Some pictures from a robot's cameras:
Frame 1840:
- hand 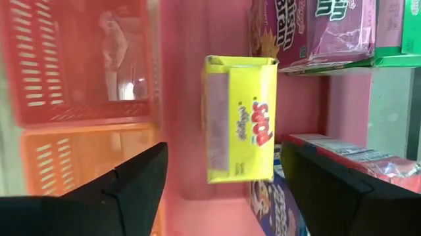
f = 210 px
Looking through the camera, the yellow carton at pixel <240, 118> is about 11.7cm away.
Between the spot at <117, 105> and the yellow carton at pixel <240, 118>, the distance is 16.1cm.
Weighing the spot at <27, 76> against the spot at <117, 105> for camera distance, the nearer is the spot at <27, 76>.
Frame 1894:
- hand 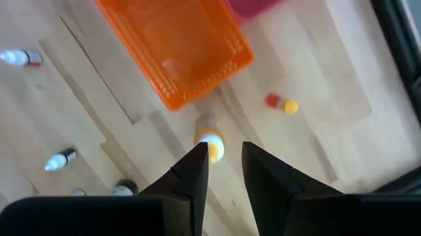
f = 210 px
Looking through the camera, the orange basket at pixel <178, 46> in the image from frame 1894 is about 28.2cm away.
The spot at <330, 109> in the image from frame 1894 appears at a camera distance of 30.5cm.
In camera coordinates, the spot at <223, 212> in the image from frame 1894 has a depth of 33.0cm.
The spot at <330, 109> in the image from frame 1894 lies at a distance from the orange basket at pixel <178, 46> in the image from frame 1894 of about 23.1cm.
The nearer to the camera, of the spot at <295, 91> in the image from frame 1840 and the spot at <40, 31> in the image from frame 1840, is the spot at <40, 31> in the image from frame 1840.
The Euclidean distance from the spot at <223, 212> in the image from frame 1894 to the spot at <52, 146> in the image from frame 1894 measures 26.8cm.
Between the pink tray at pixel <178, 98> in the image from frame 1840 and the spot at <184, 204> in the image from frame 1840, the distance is 12.6cm.
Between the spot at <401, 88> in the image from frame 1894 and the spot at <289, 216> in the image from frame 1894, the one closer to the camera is the spot at <289, 216> in the image from frame 1894.
